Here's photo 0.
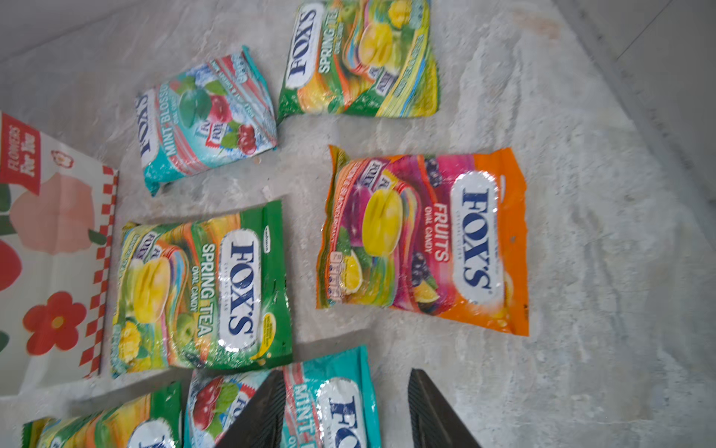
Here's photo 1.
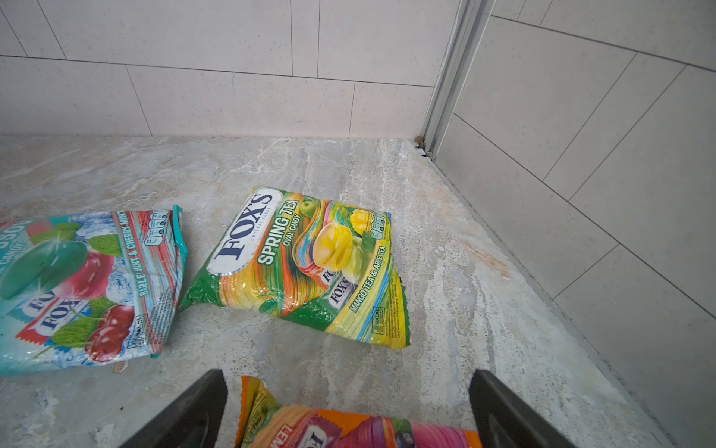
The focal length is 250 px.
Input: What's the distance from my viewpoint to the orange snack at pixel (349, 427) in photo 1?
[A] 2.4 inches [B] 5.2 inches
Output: B
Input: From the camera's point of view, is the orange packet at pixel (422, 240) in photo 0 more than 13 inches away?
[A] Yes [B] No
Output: B
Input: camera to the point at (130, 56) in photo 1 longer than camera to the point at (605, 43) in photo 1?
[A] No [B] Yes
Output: B
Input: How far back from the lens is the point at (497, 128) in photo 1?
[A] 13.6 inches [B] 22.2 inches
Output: A
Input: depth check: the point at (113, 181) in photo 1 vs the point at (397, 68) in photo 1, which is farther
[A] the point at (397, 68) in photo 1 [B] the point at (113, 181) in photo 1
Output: A
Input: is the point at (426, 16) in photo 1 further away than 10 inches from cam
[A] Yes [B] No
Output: A
